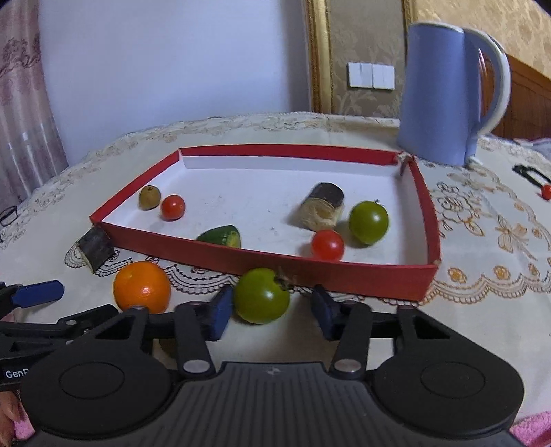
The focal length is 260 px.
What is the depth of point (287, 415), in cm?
4.1
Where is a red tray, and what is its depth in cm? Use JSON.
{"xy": [344, 275], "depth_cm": 15.1}
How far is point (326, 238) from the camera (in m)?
0.180
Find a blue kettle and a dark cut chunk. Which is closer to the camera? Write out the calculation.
Blue kettle: pixel (444, 93), depth: about 27.0 cm
Dark cut chunk: pixel (322, 206), depth: about 20.4 cm
Depths: 20.4 < 27.0
Closer: dark cut chunk
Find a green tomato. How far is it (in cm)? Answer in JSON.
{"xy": [262, 295], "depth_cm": 14.0}
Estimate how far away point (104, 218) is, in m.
0.236
